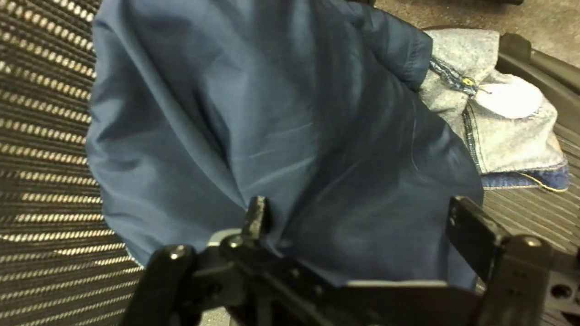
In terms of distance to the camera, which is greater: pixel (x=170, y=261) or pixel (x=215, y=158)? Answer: pixel (x=215, y=158)
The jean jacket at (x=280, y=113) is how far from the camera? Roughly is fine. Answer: 14 centimeters
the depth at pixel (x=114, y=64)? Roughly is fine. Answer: 13 centimeters
